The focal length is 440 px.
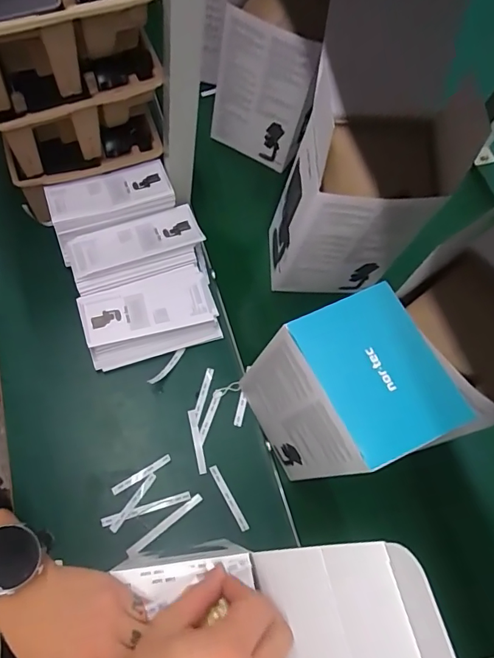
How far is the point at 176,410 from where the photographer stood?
610 millimetres

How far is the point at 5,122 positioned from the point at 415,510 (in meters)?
0.84

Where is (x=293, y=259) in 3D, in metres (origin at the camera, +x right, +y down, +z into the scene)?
(0.054, -0.092, 0.647)

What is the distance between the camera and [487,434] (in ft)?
2.54

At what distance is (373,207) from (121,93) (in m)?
0.34

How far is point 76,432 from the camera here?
572 millimetres

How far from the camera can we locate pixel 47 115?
1.723 ft

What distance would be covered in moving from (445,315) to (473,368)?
0.193 ft

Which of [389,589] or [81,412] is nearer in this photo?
[389,589]

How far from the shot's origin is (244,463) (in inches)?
23.41

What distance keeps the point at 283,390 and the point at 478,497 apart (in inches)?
17.93

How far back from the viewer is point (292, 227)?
24.26 inches

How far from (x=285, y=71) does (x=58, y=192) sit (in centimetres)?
36.5

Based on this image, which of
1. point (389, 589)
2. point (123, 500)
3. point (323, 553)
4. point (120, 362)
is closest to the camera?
point (389, 589)

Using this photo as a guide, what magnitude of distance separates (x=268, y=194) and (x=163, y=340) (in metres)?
0.39

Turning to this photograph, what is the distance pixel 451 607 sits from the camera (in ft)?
2.37

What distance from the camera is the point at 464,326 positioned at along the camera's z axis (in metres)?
0.50

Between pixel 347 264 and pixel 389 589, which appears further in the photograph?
pixel 347 264

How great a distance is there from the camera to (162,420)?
60.3cm

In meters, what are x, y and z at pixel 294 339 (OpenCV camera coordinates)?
(0.038, 0.012, 0.435)

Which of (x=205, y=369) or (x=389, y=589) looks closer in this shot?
(x=389, y=589)

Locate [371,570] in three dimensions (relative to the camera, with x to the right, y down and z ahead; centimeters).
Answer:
(7.2, 15.1, 28.7)

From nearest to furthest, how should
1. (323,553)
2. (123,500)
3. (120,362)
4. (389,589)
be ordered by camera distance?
(389,589) → (323,553) → (123,500) → (120,362)
